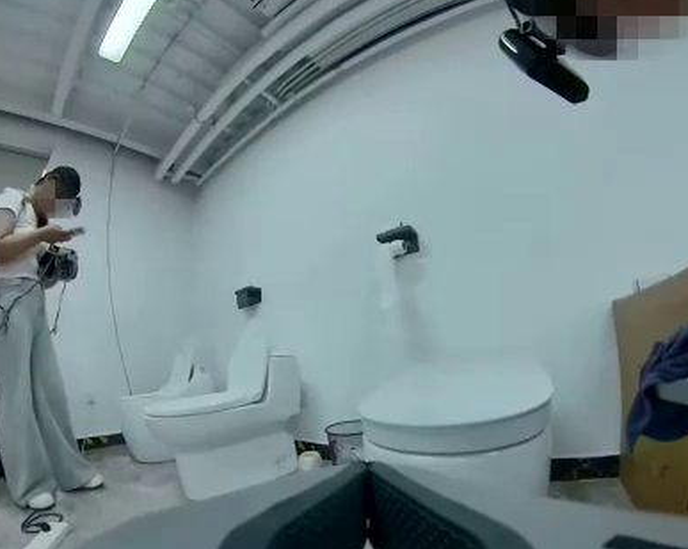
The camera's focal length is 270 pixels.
is there a toilet here
Yes or no?
yes
